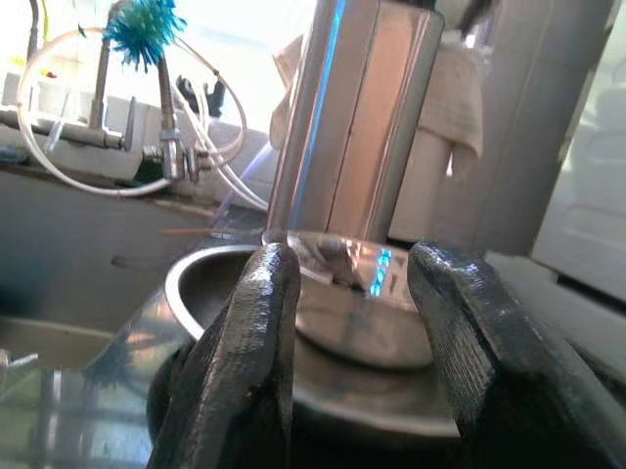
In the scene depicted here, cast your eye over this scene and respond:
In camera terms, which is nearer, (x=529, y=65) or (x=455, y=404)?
(x=455, y=404)

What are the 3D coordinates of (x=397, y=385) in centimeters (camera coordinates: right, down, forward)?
(4.4, 8.1, 19.7)

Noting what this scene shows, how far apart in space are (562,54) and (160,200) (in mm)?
649

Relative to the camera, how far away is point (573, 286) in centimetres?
42.4

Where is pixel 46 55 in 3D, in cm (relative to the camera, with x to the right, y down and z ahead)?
(-36.7, -24.1, 52.4)

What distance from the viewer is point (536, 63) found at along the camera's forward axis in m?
0.589

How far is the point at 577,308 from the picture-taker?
15.70 inches

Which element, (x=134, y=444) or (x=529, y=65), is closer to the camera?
(x=134, y=444)

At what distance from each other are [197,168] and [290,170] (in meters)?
0.159

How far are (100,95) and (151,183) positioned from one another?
0.137m

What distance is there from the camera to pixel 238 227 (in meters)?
0.487

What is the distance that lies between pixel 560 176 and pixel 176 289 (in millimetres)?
489

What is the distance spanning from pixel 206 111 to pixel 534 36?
1.699 ft

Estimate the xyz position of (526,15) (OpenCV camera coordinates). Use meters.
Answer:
(0.325, -0.325, 0.573)

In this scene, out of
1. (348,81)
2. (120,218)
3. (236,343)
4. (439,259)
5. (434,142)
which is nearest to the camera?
(236,343)

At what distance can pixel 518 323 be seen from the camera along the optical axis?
61mm

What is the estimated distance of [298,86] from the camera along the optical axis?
1.070 ft

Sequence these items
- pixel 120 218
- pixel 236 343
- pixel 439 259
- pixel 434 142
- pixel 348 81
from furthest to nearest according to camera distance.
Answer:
pixel 120 218 > pixel 434 142 > pixel 348 81 > pixel 439 259 > pixel 236 343

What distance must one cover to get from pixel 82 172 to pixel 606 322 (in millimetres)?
694

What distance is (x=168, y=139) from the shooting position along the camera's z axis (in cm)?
42.0

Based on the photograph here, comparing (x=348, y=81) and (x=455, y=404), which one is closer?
(x=455, y=404)

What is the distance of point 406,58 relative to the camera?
0.302m

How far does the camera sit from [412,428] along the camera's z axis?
0.121 metres
